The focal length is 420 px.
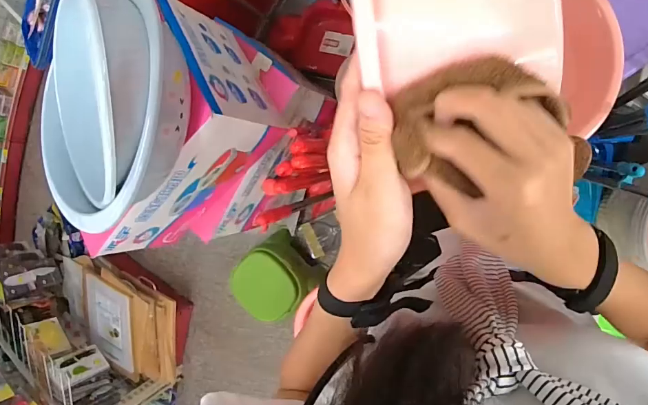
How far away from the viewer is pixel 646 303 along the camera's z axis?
0.284 meters

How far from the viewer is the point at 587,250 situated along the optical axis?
0.236 metres

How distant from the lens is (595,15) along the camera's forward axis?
48.4 cm

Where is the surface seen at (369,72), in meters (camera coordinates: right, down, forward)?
(0.023, -0.069, 0.219)

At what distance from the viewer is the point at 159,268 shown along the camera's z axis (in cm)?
171.7

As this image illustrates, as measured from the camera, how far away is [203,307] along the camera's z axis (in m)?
1.606

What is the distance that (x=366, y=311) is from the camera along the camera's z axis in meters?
0.299

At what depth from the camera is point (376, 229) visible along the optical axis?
240 mm

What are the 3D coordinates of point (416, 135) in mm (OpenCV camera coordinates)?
(51, -37, 228)

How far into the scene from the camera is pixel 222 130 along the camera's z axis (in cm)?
73.7

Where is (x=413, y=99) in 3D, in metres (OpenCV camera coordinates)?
(0.051, -0.060, 0.235)

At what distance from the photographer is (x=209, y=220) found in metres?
1.027
